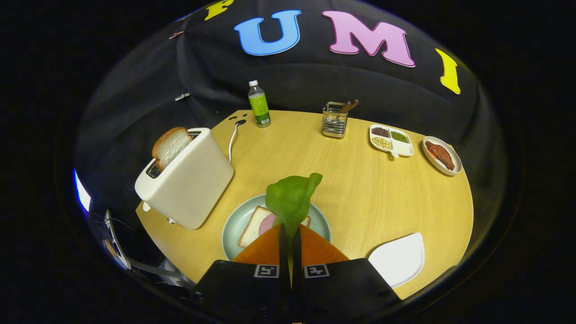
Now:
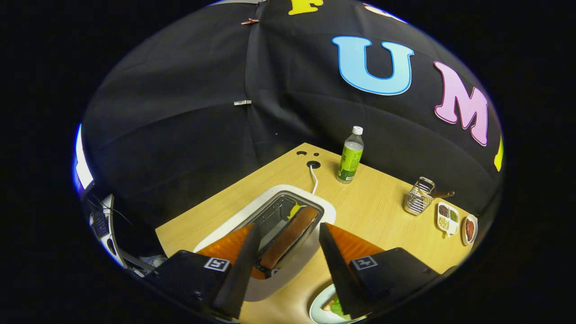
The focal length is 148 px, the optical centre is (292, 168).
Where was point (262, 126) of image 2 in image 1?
[203, 109]
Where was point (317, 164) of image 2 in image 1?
[244, 121]
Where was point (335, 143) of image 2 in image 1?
hidden
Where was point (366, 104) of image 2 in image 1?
[270, 63]
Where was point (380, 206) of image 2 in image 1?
[294, 137]
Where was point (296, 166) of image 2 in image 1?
[225, 129]
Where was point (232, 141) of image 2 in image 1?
hidden
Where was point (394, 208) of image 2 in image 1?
[311, 135]
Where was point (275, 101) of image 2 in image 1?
[206, 87]
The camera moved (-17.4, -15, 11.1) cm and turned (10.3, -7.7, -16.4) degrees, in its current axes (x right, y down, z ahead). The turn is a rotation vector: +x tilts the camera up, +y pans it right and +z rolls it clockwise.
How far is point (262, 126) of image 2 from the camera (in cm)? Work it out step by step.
Match in image 1: (203, 109)
Lens distortion: too large to triangulate
Depth by eye ≈ 79.3 cm
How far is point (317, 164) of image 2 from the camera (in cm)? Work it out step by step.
Match in image 1: (244, 121)
Lens distortion: too large to triangulate
Depth by eye ≈ 57.1 cm
